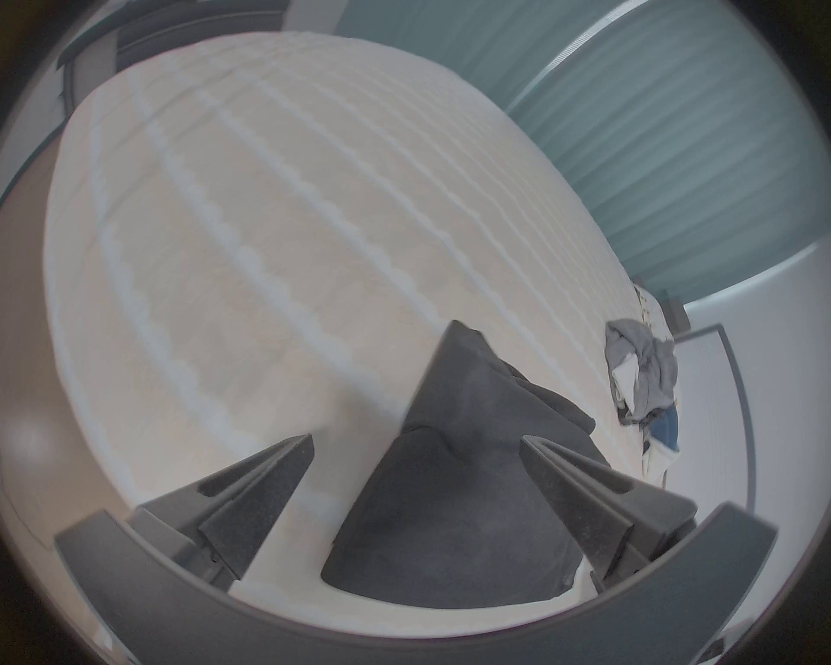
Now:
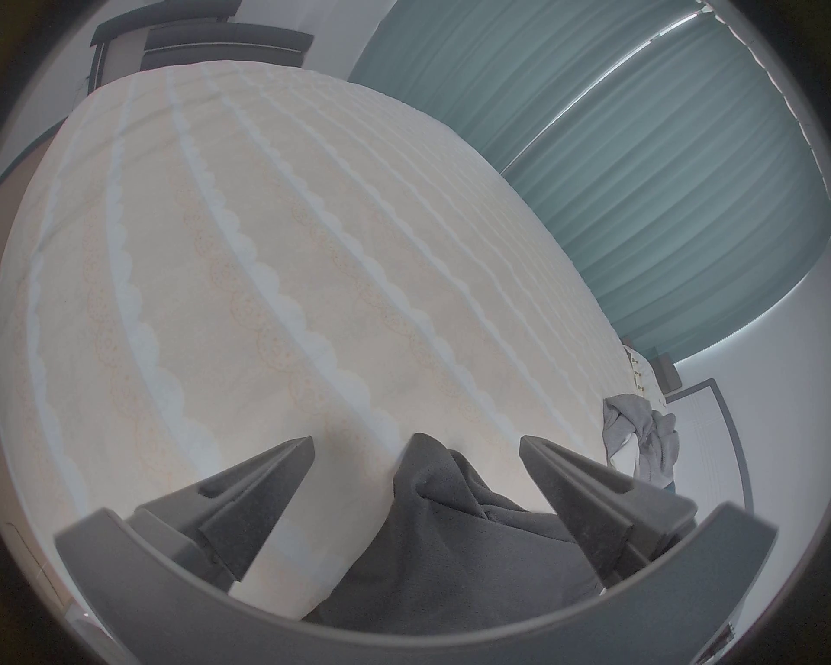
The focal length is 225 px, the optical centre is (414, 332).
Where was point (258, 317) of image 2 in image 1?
[337, 233]
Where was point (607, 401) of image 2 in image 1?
[609, 324]
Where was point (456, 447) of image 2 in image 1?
[481, 325]
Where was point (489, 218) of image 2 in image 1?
[495, 158]
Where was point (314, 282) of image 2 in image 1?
[369, 210]
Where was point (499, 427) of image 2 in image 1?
[512, 318]
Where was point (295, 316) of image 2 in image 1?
[362, 233]
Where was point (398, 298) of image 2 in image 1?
[429, 221]
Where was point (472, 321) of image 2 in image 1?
[486, 241]
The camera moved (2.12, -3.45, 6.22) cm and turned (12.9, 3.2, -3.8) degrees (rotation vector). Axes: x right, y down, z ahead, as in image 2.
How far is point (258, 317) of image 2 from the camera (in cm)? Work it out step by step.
Match in image 1: (337, 233)
Lens distortion: too large to triangulate
Depth ≈ 11.0 cm
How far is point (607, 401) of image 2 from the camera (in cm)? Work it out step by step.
Match in image 1: (609, 324)
Lens distortion: too large to triangulate
Depth ≈ 35.8 cm
